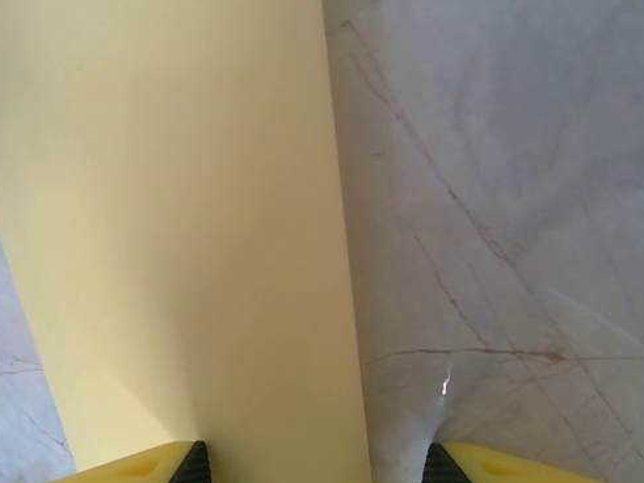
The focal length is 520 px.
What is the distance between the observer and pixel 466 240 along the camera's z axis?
78mm

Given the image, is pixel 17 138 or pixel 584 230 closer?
pixel 584 230

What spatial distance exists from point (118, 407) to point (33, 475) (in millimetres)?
60

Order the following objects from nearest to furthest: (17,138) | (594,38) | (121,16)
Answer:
(594,38) → (121,16) → (17,138)

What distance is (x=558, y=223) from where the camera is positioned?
0.072m

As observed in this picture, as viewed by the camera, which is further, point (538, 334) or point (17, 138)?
point (17, 138)

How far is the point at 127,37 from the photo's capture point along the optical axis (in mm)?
89

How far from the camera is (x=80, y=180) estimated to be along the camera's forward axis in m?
0.103

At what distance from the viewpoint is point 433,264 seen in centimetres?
8.1

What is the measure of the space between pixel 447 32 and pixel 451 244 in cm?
3.0

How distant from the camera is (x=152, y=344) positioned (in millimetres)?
107

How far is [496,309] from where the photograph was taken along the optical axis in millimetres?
79

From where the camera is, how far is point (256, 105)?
0.276ft

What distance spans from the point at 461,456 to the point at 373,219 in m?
0.039

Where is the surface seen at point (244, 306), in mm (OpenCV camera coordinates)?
(-14, 12, 95)

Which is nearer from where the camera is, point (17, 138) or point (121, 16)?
point (121, 16)

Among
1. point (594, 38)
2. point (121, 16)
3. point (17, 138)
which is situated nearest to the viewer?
point (594, 38)

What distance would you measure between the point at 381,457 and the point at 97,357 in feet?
0.225

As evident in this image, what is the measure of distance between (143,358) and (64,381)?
0.034 metres

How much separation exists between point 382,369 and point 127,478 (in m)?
0.044

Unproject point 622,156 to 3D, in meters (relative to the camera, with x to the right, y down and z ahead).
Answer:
(0.038, -0.011, 0.067)

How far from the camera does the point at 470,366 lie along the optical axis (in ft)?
0.273

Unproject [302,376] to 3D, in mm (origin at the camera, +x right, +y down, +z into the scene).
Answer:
(-4, 25, 94)
